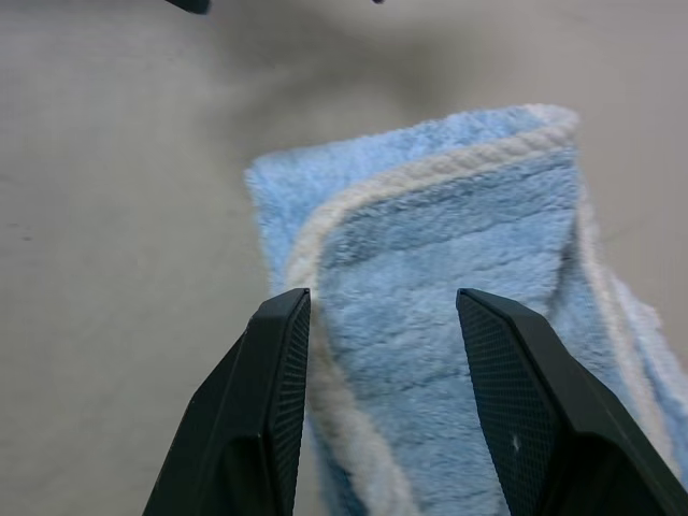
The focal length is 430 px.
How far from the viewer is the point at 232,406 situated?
63 millimetres

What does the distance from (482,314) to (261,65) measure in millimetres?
154

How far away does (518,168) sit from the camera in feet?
0.356

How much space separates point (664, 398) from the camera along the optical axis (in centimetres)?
11.2

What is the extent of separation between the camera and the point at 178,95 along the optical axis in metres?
0.173

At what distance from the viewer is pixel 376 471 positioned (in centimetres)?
9.1

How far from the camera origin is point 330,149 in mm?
143

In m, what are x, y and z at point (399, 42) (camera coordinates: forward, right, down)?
(0.205, 0.030, -0.105)

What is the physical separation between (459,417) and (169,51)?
18.5cm

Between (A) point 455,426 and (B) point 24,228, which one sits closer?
(A) point 455,426

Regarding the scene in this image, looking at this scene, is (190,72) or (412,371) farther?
(190,72)

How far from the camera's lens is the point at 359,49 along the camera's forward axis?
19.8 centimetres

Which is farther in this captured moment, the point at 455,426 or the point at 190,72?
the point at 190,72

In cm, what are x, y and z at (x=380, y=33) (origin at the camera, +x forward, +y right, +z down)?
(20.5, 2.0, -10.9)

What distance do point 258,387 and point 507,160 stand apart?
0.275 feet

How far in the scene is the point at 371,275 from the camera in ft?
0.359

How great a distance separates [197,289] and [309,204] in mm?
46

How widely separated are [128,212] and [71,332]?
1.74 inches

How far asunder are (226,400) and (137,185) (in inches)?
4.51

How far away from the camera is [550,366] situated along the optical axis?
0.219 ft

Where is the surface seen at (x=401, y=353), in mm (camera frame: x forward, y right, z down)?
(102, 15, 23)
